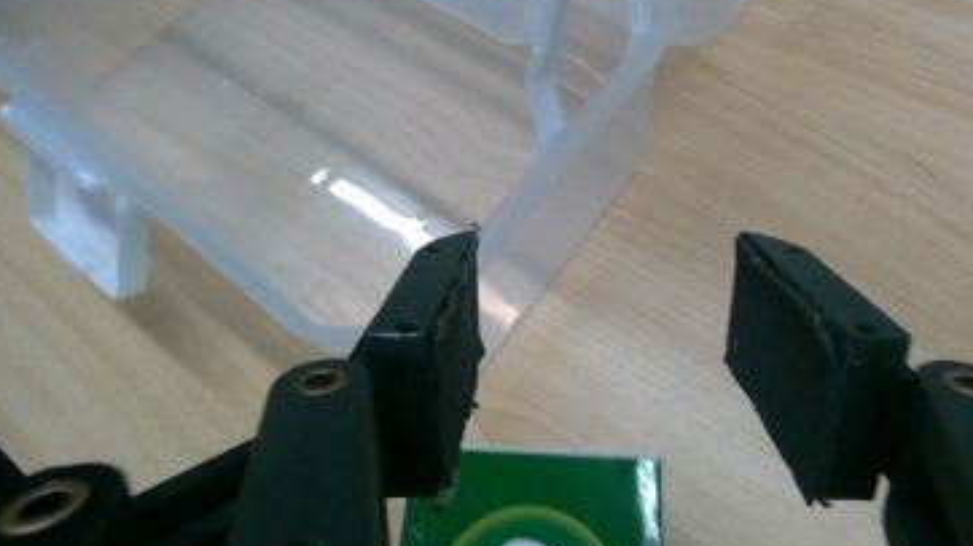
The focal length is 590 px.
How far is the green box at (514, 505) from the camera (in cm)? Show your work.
Physical size: about 7.1 cm
Opposite edges: (409, 505), (659, 505)
Apparent size = 659 - 409 = 250 px
Distance from the camera = focal length * physical size / apparent size = 590 * 7.1 / 250 = 16.8 cm
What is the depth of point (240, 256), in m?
0.293
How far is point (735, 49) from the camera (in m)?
0.334
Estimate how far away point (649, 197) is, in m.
0.295
